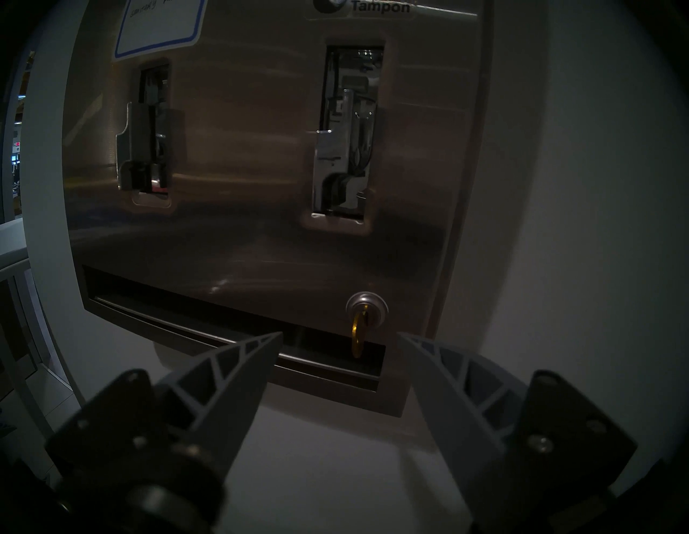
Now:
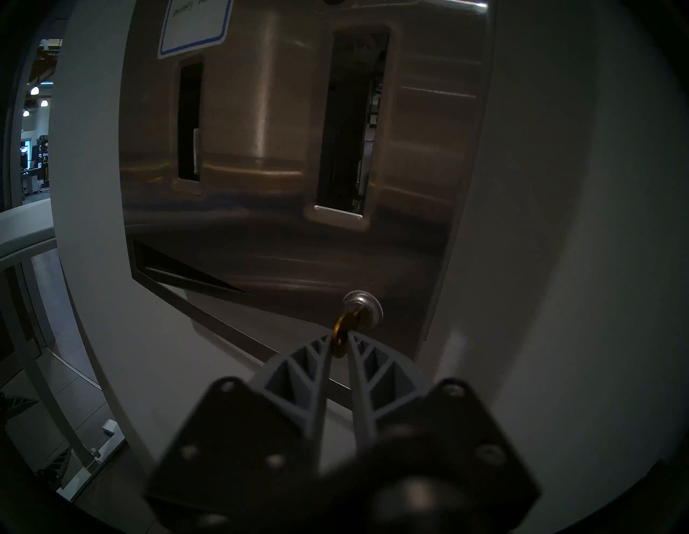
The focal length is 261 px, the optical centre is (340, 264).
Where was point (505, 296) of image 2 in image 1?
[518, 329]
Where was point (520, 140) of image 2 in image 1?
[535, 131]
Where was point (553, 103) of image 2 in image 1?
[571, 85]
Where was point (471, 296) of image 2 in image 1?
[476, 330]
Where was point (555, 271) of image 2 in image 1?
[579, 295]
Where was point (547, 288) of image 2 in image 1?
[570, 316]
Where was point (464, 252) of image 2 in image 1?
[467, 276]
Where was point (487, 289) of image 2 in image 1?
[496, 320]
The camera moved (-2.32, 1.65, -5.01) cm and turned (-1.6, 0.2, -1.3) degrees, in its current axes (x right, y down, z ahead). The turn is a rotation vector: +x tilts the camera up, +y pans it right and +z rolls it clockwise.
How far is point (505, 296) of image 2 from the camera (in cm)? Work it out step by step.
Same point in image 1: (518, 329)
Lens distortion: too large to triangulate
Depth by eye ≈ 23.8 cm
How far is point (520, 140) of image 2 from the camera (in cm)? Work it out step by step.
Same point in image 1: (535, 131)
Lens distortion: too large to triangulate
Depth by eye ≈ 19.5 cm
